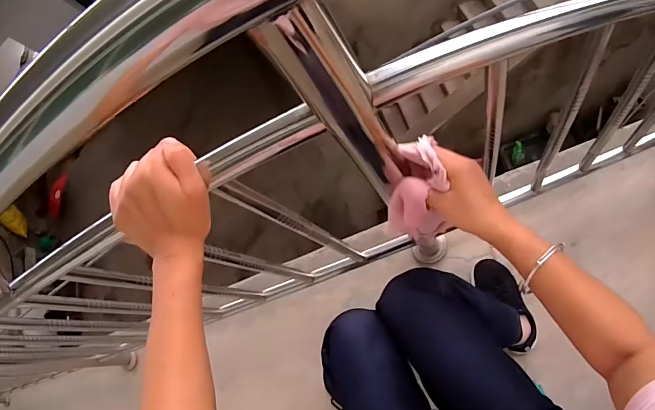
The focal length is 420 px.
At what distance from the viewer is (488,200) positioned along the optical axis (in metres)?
0.42

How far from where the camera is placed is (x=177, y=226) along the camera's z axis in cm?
32.9

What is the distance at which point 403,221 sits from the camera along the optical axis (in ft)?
1.63

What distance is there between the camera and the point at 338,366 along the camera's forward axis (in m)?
0.59

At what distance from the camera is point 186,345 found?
0.30 m

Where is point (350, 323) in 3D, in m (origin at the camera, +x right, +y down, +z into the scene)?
(0.036, 0.179, 0.616)

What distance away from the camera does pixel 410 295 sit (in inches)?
23.15

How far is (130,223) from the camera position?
0.34 m

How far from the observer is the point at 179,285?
32.0 centimetres

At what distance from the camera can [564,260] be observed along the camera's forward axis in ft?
1.20

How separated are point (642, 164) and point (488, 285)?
57.1cm

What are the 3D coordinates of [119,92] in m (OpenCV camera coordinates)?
(-0.111, -0.063, 0.200)

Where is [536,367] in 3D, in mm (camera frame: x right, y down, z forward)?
(491, 363, 826)
